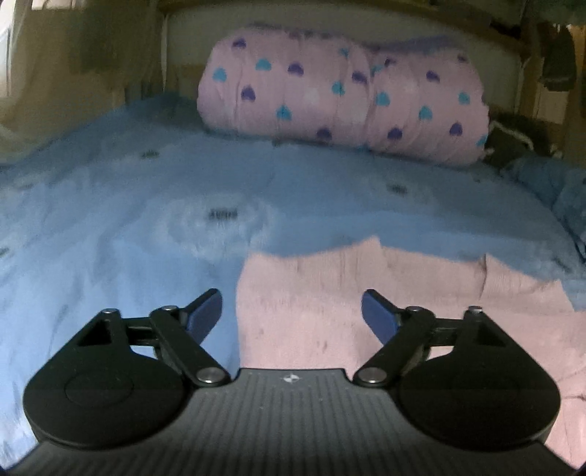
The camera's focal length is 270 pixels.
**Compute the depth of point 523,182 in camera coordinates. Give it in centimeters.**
From the lens, point 523,182 is about 68 centimeters away.

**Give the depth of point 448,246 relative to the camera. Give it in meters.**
In this image, the depth of point 448,246 is roughly 0.35 meters.

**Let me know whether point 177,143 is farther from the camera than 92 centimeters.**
no

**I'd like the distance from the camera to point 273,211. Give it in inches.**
The distance from the camera to point 273,211 is 16 inches.

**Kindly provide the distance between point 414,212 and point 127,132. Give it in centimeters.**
The 3D distance between point 414,212 and point 127,132 comes to 93 centimeters.

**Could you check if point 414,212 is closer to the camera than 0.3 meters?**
no

